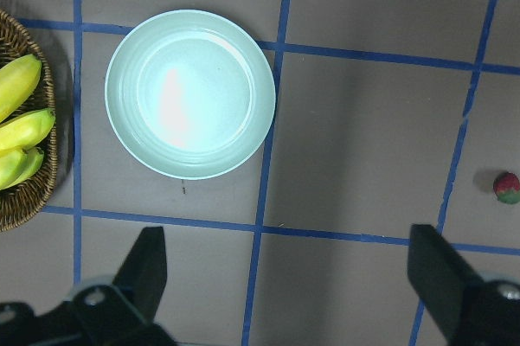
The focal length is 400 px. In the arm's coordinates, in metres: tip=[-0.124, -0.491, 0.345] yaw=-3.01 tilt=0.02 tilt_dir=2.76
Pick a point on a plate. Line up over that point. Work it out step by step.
Plate: at (189, 90)
Spot straight below the gripper: (267, 110)
Gap right in the picture ≈ -0.092 m
Gap up in the picture ≈ 0.024 m
Picture right, in the arm's axes = (cos(yaw), sin(yaw)) = (cos(-3.01), sin(-3.01)) = (-0.991, -0.131)
Picture up, in the arm's axes = (-sin(yaw), cos(yaw)) = (0.131, -0.991)
Move = gap right × picture right + gap up × picture up = -0.092 × (-0.991, -0.131) + 0.024 × (0.131, -0.991) = (0.094, -0.012) m
Goal = tip + move = (-0.124, -0.491) + (0.094, -0.012) = (-0.030, -0.503) m
Distance to move = √(0.094² + (-0.012)²) = 0.095 m
Lined up before moving (within 0.02 m)? 0.095 ≥ 0.02, so no
